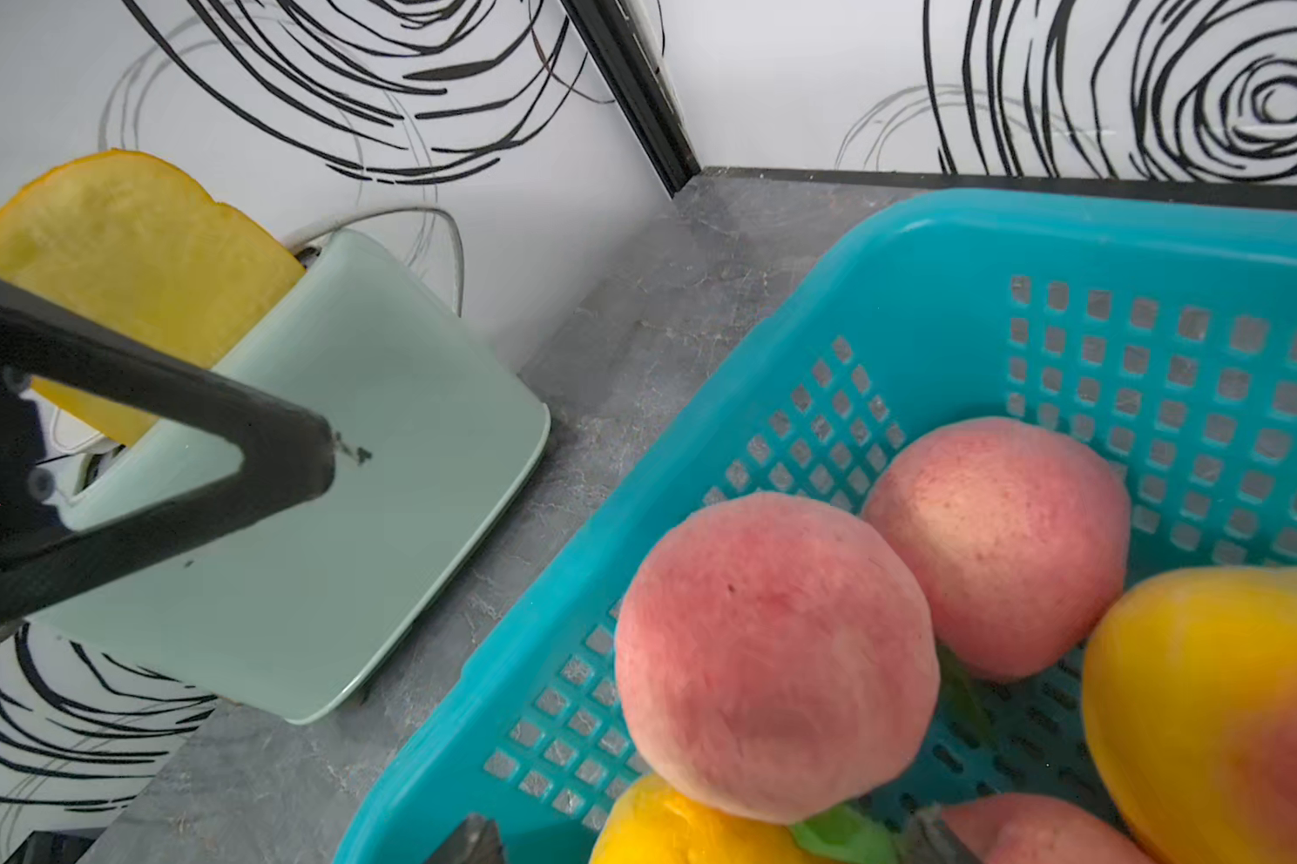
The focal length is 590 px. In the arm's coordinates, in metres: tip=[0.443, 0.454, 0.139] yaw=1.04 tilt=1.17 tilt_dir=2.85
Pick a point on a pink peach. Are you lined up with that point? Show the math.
Pink peach: pixel (774, 652)
Going straight down, the gripper lands at: (797, 815)
Error right in the image ≈ 0.006 m (measured parallel to the ground, though from here the point appears left of the landing spot)
Error up in the image ≈ 0.024 m
Image right, in the arm's axes = (cos(yaw), sin(yaw)) = (cos(1.04), sin(1.04)) = (0.506, 0.862)
Image up, in the arm's axes = (-sin(yaw), cos(yaw)) = (-0.862, 0.506)
Move = error right × image right + error up × image up = 0.006 × (0.506, 0.862) + 0.024 × (-0.862, 0.506) = (-0.018, 0.017) m
Goal = tip + move = (0.443, 0.454) + (-0.018, 0.017) = (0.425, 0.471) m
Distance to move = √((-0.018)² + 0.017²) = 0.025 m
Lined up (within 0.02 m)? 0.025 ≥ 0.02, so no
